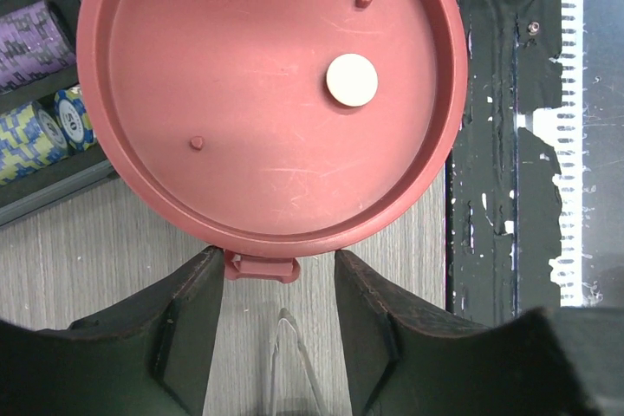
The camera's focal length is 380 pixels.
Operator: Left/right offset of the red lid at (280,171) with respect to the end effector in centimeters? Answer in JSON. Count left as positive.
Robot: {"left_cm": -0.1}
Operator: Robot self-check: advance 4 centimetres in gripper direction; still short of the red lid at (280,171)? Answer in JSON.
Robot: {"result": false}
